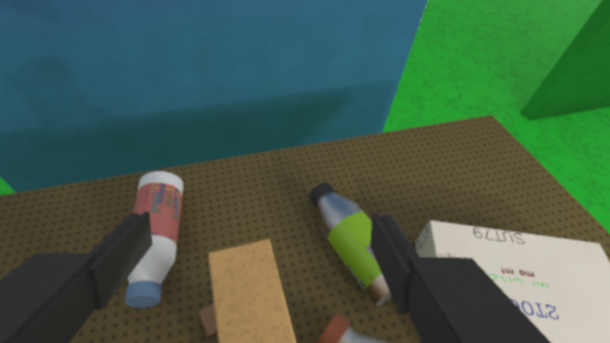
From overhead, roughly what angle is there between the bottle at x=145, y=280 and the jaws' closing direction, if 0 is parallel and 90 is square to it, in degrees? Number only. 82
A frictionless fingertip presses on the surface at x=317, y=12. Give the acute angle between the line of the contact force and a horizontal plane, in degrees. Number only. 0
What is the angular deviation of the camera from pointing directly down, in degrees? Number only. 39
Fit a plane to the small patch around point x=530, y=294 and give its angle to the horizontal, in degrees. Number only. 0
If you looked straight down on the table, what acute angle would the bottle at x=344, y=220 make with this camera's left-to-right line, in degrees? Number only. 58
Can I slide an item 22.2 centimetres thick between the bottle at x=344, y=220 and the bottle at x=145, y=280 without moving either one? Nope.
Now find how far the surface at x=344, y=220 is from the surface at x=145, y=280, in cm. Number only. 19.6
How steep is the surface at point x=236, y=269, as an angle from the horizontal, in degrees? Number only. 0
